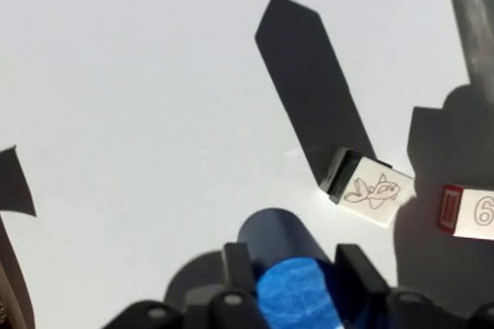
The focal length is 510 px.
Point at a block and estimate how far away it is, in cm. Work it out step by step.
Pixel: (471, 220)
Edges: (471, 237), (478, 189)
Size in the image = sqrt((478 - 471)^2 + (237 - 189)^2) = 49 px
Actual size ≈ 2.9 cm
Distance = focal length * actual size / size in the image = 510 * 2.9 / 49 = 30.2 cm
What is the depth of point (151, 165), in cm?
34.2
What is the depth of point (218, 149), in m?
0.336
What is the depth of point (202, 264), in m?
0.352
